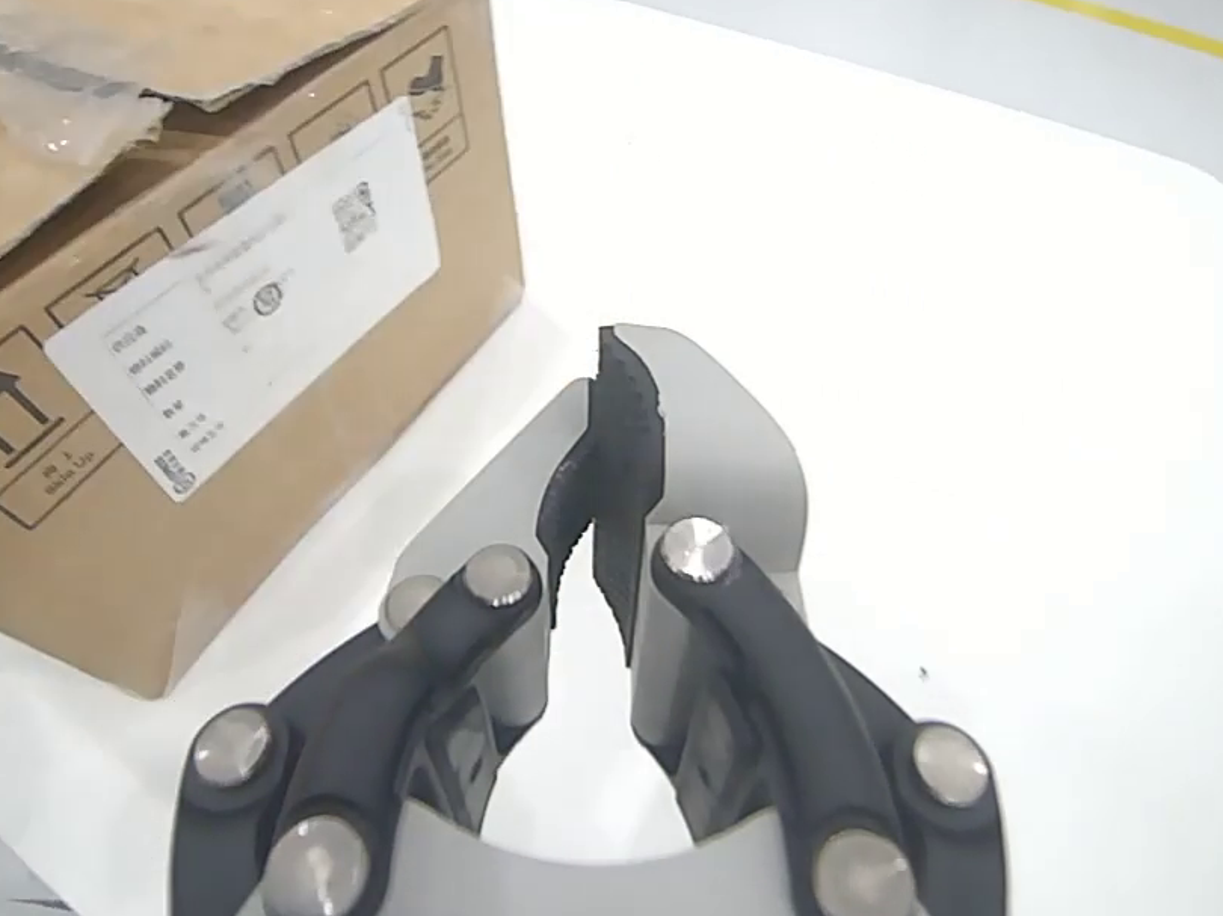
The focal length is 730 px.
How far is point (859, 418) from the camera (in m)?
0.330
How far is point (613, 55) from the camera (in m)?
0.507
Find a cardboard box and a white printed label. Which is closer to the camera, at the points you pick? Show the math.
Cardboard box: at (40, 359), depth ≈ 17.2 cm
White printed label: at (221, 337), depth ≈ 21.6 cm
Depths: 17.2 < 21.6
Closer to the camera: cardboard box
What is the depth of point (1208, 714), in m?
0.253
